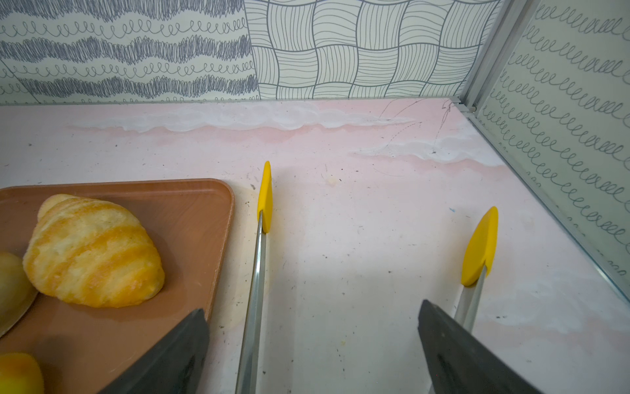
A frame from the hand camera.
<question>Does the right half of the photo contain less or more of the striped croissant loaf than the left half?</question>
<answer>less</answer>
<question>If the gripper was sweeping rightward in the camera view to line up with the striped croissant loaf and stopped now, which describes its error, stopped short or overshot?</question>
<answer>overshot</answer>
